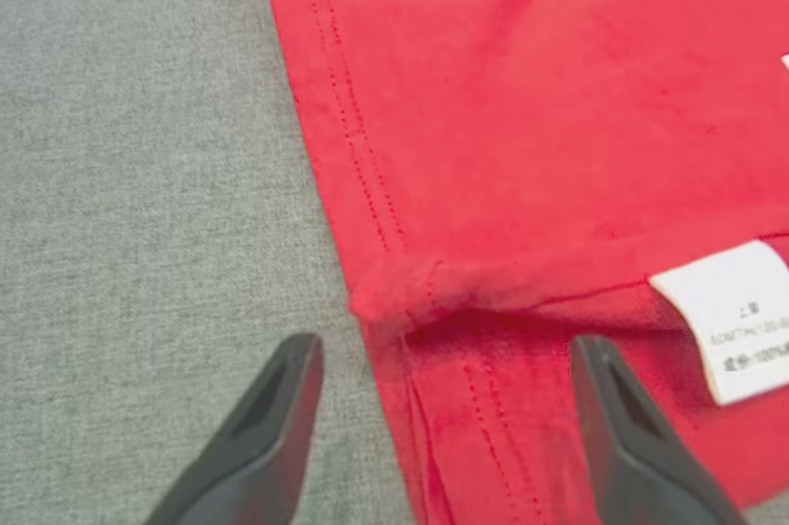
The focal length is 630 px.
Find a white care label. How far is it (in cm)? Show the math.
Position in the image: (735, 296)
Endpoints: (713, 255), (762, 392)
Span in pixels = √((762 - 713)² + (392 - 255)²) = 145 px
True span ≈ 2.9 cm
Distance from the camera = focal length × true span / span in pixels = 630 × 2.9 / 145 = 12.6 cm
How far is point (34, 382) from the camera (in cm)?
14.9
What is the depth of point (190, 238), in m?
0.165
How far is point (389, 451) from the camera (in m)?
0.139
